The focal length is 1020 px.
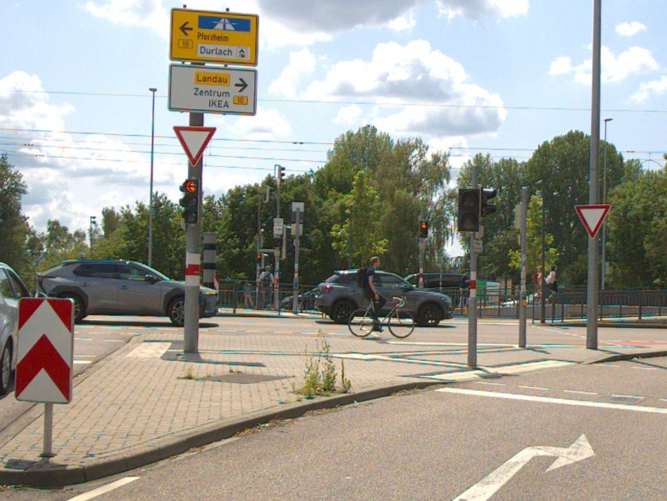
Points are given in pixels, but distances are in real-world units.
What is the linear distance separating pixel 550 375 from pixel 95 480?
36.1 ft

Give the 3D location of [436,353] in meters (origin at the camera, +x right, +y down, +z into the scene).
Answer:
(2.18, 2.07, 21.47)

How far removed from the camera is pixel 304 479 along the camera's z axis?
8.07 metres

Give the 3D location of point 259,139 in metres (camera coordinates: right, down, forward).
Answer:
(-1.42, -2.04, 20.04)

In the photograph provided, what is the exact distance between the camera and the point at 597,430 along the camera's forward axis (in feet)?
36.0

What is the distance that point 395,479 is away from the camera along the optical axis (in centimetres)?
801

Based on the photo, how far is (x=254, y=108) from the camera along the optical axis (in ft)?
65.3

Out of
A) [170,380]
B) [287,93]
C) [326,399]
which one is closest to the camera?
[326,399]

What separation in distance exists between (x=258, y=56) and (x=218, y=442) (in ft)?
38.6

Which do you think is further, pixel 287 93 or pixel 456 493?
pixel 287 93

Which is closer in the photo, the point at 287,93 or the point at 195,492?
the point at 195,492

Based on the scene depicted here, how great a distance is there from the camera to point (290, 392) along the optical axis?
42.1 feet

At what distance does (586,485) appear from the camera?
793 centimetres

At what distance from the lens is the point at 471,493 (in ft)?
25.0

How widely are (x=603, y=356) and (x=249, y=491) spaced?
1488 centimetres

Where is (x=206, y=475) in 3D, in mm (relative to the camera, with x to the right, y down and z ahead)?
(-976, 1657, 7959)

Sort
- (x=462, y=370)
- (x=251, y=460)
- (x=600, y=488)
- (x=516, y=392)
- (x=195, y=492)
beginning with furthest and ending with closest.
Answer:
(x=462, y=370)
(x=516, y=392)
(x=251, y=460)
(x=600, y=488)
(x=195, y=492)

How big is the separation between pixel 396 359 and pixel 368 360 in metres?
0.63

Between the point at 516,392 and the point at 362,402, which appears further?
the point at 516,392

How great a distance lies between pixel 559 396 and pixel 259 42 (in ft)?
30.7

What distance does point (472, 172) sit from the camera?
18431 millimetres

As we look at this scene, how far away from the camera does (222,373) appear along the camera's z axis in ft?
48.7

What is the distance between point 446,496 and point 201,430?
3067 millimetres
